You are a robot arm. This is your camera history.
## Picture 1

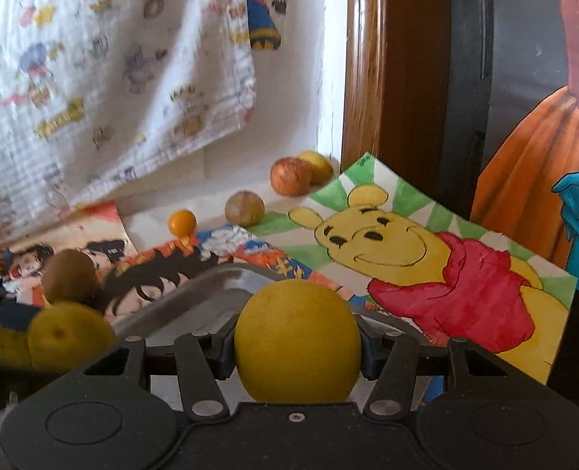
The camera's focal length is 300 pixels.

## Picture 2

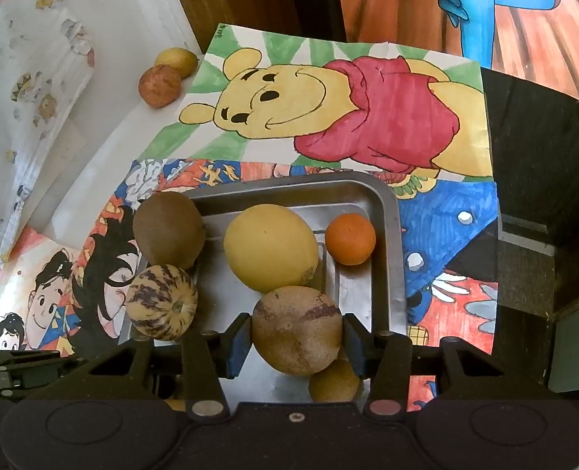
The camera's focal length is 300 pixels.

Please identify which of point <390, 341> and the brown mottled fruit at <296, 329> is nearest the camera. point <390, 341>
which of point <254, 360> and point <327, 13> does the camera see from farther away point <327, 13>
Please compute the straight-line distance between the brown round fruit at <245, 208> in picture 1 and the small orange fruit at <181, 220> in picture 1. 3.0 in
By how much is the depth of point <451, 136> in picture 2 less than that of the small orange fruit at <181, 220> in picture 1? 3.5 in
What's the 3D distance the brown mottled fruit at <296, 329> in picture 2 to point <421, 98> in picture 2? 11.1 in
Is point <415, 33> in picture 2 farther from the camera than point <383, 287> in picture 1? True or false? true
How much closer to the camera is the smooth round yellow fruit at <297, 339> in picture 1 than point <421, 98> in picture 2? 7.3 in
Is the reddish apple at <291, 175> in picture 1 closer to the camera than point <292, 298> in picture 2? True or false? false
